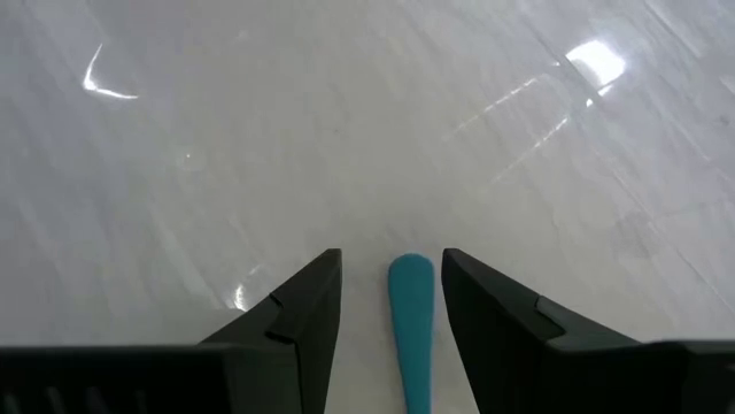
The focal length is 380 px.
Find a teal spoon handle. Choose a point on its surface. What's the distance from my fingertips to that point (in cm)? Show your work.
Where the fingertips would meet: pixel (401, 269), depth ~ 10.9 cm
Teal spoon handle: pixel (410, 311), depth ~ 13.9 cm
Forward = object depth - fingertip depth = 13.9 - 10.9 = 3.0 cm
Right of the fingertips ~ 0.6 cm
Down from the fingertips ~ 2.1 cm
Distance = sqrt(forward**2 + right**2 + down**2) = sqrt(3.0**2 + 0.6**2 + 2.1**2) = 3.7 cm
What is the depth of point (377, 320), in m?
0.138
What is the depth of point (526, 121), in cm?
16.5
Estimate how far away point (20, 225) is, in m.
0.132
